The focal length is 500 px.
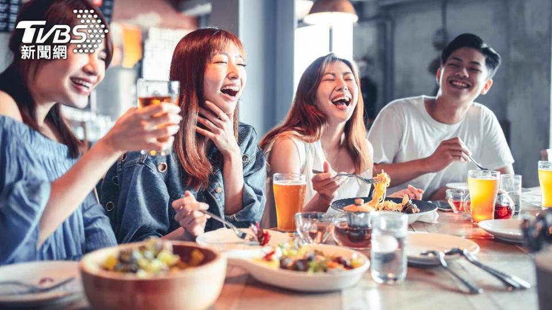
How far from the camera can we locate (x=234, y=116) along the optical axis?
2137 millimetres

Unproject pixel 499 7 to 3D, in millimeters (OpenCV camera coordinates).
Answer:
(2632, -1733, 5895)

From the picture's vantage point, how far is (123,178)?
1817mm

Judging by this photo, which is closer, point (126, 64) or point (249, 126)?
point (249, 126)

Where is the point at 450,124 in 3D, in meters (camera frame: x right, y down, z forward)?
(1.16, -0.20, 3.34)

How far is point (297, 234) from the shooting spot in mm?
1582

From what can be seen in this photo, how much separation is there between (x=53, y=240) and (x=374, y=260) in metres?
0.89

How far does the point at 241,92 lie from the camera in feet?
6.46

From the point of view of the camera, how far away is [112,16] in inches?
278

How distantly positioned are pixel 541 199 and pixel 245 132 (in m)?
1.35

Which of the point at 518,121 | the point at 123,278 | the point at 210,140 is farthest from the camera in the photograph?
the point at 518,121

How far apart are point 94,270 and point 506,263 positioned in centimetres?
104

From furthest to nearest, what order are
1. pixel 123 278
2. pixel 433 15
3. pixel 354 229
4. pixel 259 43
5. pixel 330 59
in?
pixel 433 15 > pixel 259 43 > pixel 330 59 > pixel 354 229 > pixel 123 278

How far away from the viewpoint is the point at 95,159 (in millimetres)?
1196

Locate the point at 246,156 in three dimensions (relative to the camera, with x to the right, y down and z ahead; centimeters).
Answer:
(-12, 1, 213)

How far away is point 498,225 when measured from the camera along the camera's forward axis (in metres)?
1.65

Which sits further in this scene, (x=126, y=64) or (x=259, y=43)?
(x=126, y=64)

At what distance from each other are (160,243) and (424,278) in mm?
629

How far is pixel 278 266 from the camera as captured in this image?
1145 millimetres

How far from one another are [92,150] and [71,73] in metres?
0.31

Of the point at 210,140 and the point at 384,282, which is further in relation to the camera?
the point at 210,140

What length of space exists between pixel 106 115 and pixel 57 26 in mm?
5807

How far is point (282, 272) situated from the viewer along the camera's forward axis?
1.06m
